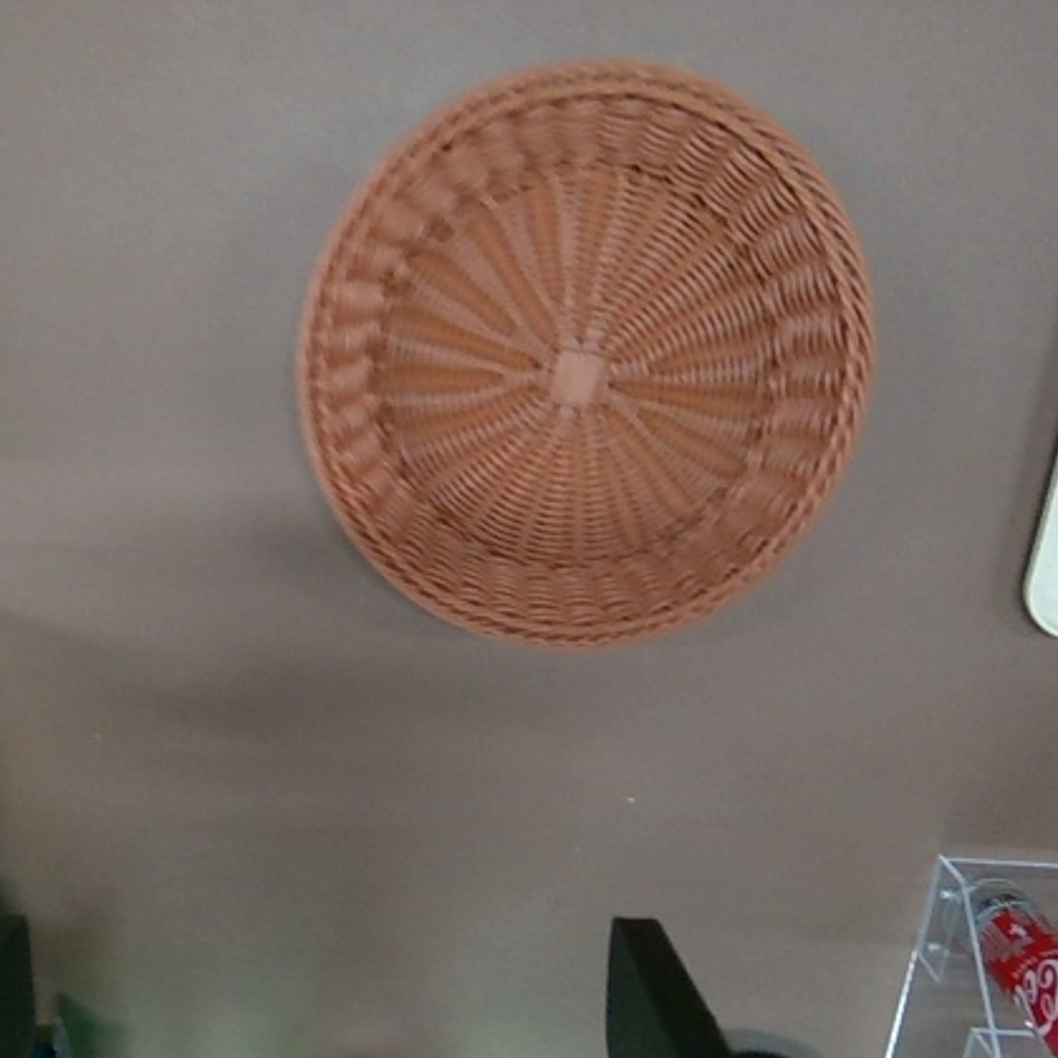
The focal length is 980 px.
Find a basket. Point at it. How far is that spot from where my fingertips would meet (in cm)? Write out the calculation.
Where the fingertips would meet: pixel (328, 933), depth ≈ 16.3 cm
Basket: pixel (587, 347), depth ≈ 54.3 cm
Forward = object depth - fingertip depth = 54.3 - 16.3 = 38.0 cm
Right of the fingertips ≈ 11.5 cm
Down from the fingertips ≈ -20.3 cm
Distance = √(forward² + right² + down²) = √(38.0² + 11.5² + (-20.3)²) = 44.6 cm
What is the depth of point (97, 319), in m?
0.562
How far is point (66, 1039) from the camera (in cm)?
67.8
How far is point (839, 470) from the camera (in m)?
0.510
